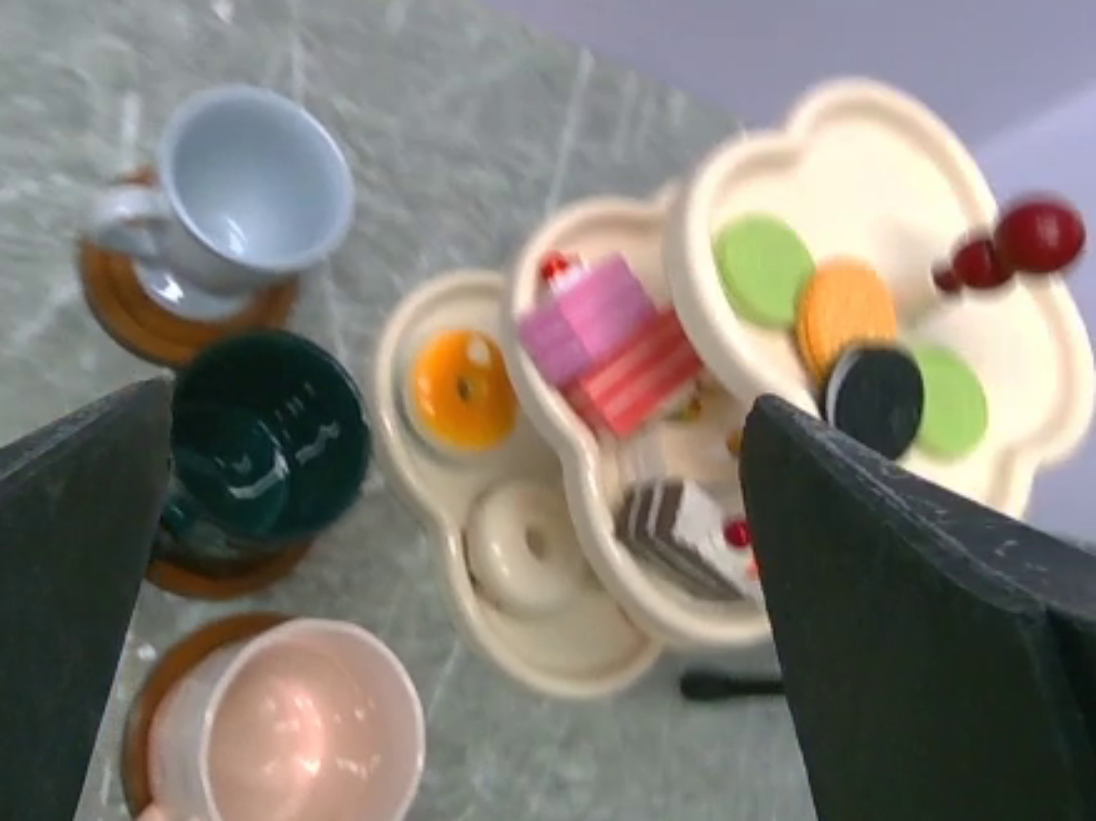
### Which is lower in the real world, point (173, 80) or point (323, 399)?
Point (173, 80)

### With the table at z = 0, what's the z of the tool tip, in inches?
About 13.3 inches

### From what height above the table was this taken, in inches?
About 18.1 inches

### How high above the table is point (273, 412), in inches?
About 1.7 inches

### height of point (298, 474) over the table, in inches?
About 1.8 inches

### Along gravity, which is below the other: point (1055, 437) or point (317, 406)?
Point (317, 406)

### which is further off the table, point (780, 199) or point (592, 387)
Point (780, 199)

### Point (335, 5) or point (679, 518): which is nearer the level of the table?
Point (335, 5)

